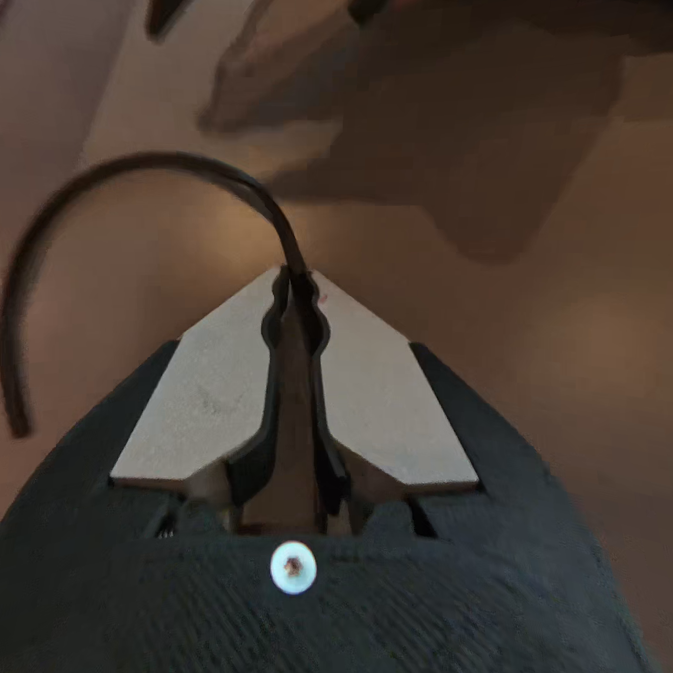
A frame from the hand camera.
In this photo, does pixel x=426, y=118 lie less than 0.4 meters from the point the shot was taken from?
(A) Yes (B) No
(A)
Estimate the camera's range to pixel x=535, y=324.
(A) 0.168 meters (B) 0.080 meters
(A)
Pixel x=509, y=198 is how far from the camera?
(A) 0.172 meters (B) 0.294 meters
(A)
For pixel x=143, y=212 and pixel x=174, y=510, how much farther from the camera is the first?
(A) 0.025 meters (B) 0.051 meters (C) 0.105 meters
(C)
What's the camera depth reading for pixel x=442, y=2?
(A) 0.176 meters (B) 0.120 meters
(A)
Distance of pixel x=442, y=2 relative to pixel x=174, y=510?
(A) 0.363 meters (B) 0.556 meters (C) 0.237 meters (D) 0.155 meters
(C)
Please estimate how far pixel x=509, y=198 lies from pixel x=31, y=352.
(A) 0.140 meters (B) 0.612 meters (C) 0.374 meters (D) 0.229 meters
(D)
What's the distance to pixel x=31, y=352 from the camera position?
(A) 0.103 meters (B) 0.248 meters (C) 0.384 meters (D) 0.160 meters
(D)
